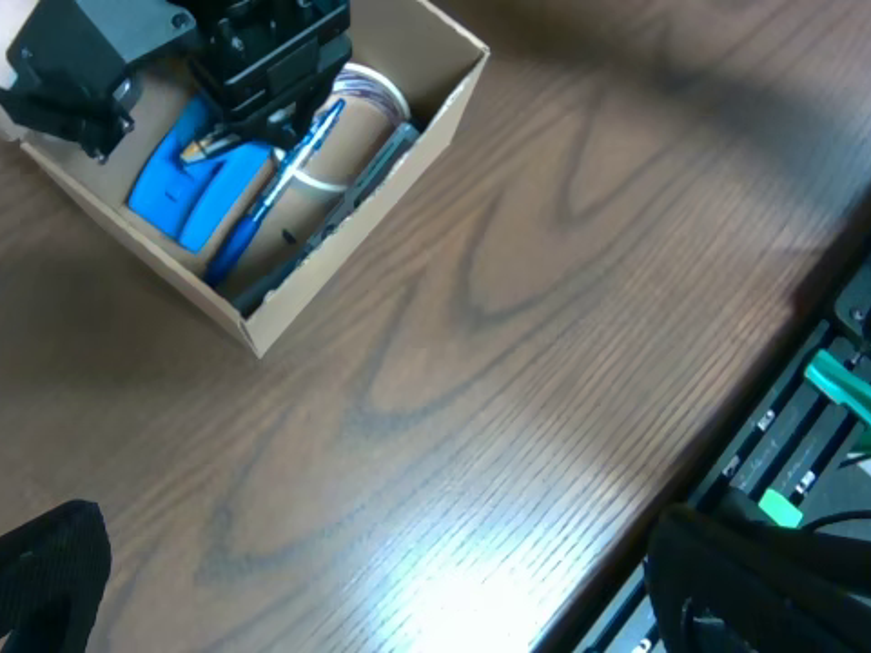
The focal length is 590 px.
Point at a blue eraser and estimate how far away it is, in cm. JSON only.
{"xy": [184, 196], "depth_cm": 35.3}
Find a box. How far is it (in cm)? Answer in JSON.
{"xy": [411, 42], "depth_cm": 33.4}
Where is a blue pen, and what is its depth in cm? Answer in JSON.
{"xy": [242, 236], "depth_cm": 35.8}
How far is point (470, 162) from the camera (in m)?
0.396
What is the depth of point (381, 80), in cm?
37.8
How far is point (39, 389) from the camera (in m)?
0.342
